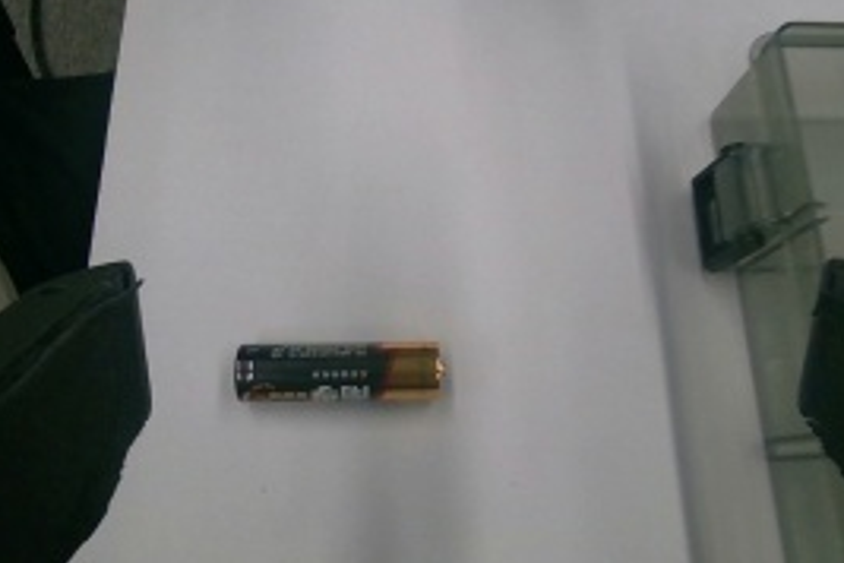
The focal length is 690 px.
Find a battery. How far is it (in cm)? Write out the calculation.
Location: (282, 371)
Edge pixels: (235, 371), (444, 371)
Apparent size = 444 − 235 = 209 px
True size ≈ 4.9 cm
Distance from the camera = focal length × true size ÷ apparent size = 690 × 4.9 ÷ 209 = 16.2 cm
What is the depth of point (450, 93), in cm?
20.4
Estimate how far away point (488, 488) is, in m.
0.168
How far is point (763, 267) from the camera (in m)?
0.173
